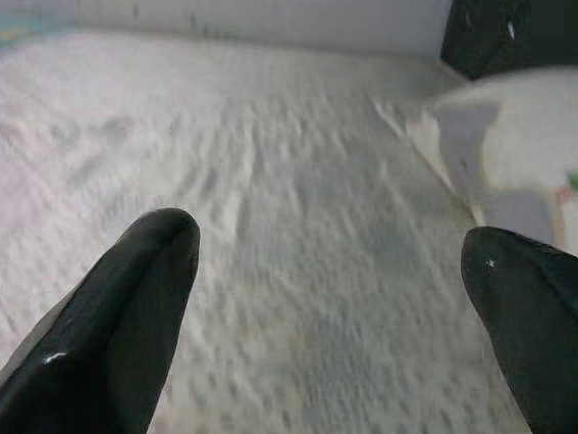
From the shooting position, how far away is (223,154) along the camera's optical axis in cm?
62.6

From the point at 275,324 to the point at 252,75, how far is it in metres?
0.82

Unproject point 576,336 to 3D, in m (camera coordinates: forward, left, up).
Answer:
(0.062, -0.045, -0.019)

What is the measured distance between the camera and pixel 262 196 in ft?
1.73

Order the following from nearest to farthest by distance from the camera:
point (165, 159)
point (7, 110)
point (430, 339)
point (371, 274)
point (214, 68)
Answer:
point (430, 339) < point (371, 274) < point (165, 159) < point (7, 110) < point (214, 68)

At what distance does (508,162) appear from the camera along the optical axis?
422 millimetres

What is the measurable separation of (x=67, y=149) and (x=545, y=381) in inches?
25.62

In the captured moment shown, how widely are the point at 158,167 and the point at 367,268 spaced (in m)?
0.32

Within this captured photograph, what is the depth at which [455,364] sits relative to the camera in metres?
0.33

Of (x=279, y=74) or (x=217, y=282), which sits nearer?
(x=217, y=282)

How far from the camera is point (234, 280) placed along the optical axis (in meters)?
0.39

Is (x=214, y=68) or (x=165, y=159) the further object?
(x=214, y=68)

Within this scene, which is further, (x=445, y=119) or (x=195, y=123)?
(x=195, y=123)

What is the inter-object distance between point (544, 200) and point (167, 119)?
1.944 ft

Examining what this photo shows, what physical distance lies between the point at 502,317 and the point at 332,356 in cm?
25.6

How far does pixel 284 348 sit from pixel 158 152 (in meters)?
0.40

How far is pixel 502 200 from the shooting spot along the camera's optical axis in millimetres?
405

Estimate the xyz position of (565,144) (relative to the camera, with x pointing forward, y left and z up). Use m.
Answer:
(0.381, -0.263, 0.069)

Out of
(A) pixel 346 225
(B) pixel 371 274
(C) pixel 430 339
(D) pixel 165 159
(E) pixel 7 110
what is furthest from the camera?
(E) pixel 7 110

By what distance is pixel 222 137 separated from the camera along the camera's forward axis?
68.3 cm

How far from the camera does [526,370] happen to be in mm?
75

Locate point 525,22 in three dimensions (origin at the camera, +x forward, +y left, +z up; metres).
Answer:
(0.895, -0.530, 0.434)

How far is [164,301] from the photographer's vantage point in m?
0.08
